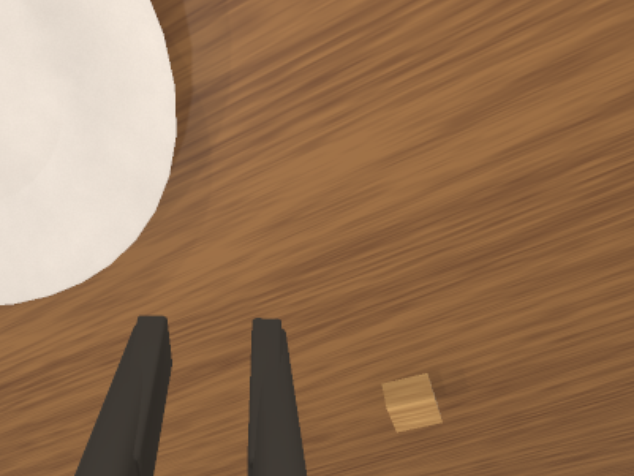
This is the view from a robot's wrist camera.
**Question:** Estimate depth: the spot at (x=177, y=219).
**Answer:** About 0.265 m

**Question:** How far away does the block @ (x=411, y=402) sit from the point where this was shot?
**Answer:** About 0.336 m

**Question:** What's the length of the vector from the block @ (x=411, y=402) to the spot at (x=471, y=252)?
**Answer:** About 0.100 m

